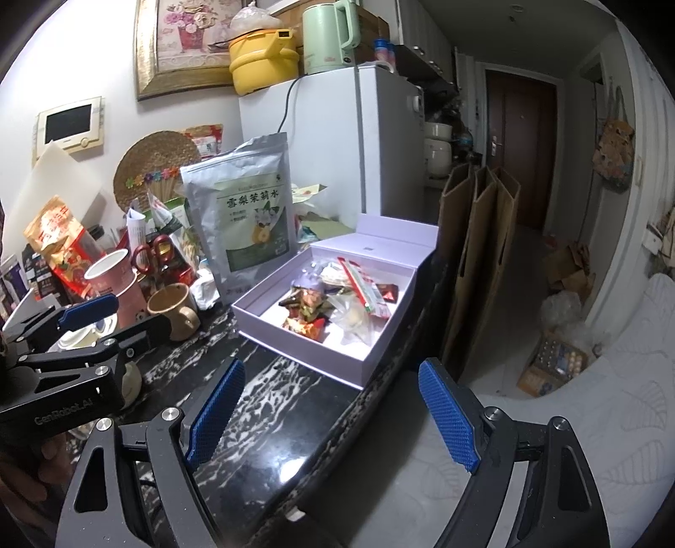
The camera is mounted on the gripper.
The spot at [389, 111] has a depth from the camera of 0.549 m.
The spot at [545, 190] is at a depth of 2.231 m.
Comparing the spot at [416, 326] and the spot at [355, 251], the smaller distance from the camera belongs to the spot at [416, 326].
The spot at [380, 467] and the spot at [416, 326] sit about 0.310 m from each other.
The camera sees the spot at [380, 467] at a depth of 0.437 m.
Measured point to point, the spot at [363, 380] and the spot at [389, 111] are 0.629 m apart.
